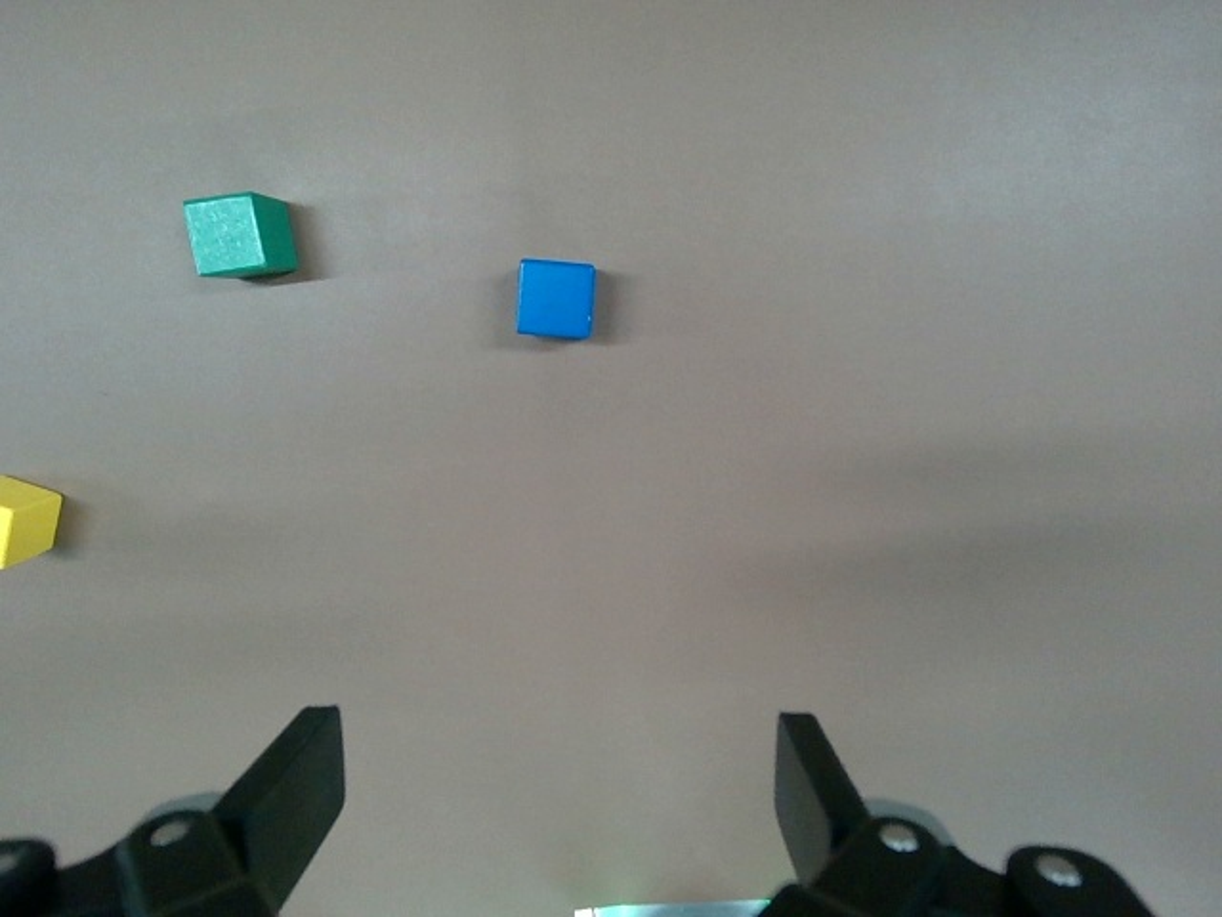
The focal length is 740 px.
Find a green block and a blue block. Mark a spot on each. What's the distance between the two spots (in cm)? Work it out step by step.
Green block: pixel (239, 234), depth ≈ 49.1 cm
Blue block: pixel (554, 287), depth ≈ 48.8 cm
Offset in the image plane ≈ 21.5 cm
Depth offset = 49.1 − 48.8 = 0.3 cm
Total distance = √(offset in the image plane² + depth offset²) = √(21.5² + 0.3²) = 21.5 cm
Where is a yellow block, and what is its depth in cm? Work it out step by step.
Position in the image: (27, 507)
Edges: (31, 484), (31, 556)
Apparent size = 556 − 484 = 72 px
True size ≈ 5.6 cm
Distance = focal length × true size / apparent size = 740 × 5.6 / 72 = 57.6 cm
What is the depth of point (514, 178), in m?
0.53
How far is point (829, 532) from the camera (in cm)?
57.5
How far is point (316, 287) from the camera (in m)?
0.54
